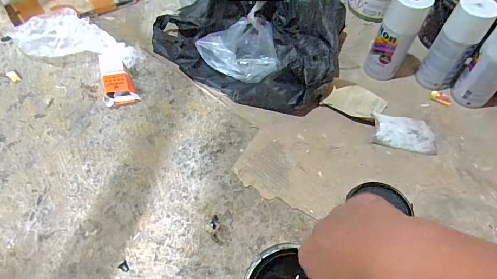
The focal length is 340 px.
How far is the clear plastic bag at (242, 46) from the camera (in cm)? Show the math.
Endpoints: (202, 58), (271, 26)
Physical size: about 15.5 cm
Apparent size = sqrt((271 - 202)^2 + (58 - 26)^2) = 76 px
Depth = focal length * physical size / apparent size = 340 * 15.5 / 76 = 69.3 cm
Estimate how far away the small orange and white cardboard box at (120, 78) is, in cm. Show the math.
Endpoints: (113, 53), (121, 105)
Physical size: about 9.9 cm
Apparent size = sqrt((121 - 113)^2 + (105 - 53)^2) = 53 px
Depth = focal length * physical size / apparent size = 340 * 9.9 / 53 = 63.5 cm
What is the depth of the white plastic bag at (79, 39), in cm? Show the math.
Endpoints: (6, 33), (135, 48)
Physical size: about 24.5 cm
Apparent size = sqrt((135 - 6)^2 + (48 - 33)^2) = 130 px
Depth = focal length * physical size / apparent size = 340 * 24.5 / 130 = 64.1 cm
